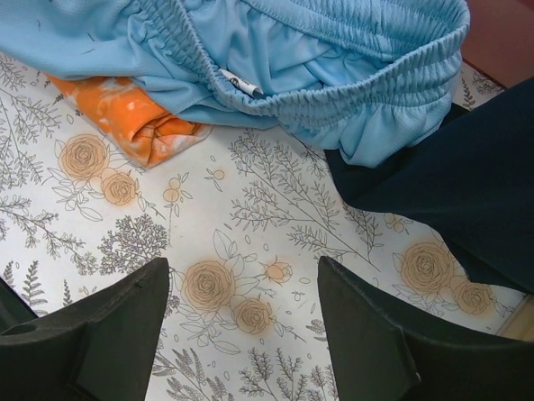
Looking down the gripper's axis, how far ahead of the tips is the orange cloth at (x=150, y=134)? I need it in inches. 5.4 inches
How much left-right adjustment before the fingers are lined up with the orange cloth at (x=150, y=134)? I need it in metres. left: 0.071 metres
